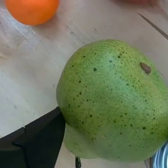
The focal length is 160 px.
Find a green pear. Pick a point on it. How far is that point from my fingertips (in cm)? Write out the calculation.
Where the fingertips would meet: at (120, 115), depth ≈ 10.9 cm
Green pear: at (115, 100), depth ≈ 7.8 cm
Forward = object depth - fingertip depth = 7.8 - 10.9 = -3.1 cm
Right of the fingertips ≈ -0.5 cm
Down from the fingertips ≈ -1.3 cm
Distance = sqrt(forward^2 + right^2 + down^2) = sqrt((-3.1)^2 + (-0.5)^2 + (-1.3)^2) = 3.4 cm
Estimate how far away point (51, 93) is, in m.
0.150
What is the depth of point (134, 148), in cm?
8.0
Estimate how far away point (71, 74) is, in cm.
8.8
